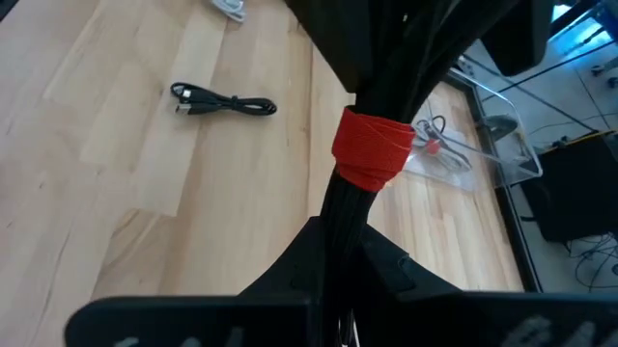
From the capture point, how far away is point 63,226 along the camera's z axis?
25.1cm

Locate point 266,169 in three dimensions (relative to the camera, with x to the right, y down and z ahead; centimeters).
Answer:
(-4.7, -0.8, 36.7)

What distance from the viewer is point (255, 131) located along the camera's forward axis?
382 millimetres

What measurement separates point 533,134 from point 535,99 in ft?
2.161

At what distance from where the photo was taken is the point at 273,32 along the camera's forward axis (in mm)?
481

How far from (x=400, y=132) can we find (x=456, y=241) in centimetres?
45.2

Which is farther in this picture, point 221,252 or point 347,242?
point 221,252

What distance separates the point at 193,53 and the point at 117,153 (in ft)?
0.550

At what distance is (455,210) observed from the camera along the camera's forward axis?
499 millimetres

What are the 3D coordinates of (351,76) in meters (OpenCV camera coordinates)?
(0.012, -0.026, 0.082)

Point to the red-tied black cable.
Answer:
(372, 145)

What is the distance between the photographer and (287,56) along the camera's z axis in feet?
1.545

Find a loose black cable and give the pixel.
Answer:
(224, 101)

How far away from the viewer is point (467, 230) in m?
0.491

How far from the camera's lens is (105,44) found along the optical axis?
0.339m

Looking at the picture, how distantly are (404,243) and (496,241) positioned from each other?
0.692ft

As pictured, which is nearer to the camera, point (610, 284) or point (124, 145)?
point (124, 145)

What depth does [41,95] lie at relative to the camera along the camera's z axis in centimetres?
28.6

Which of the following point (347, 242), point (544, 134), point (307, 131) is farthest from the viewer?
point (544, 134)
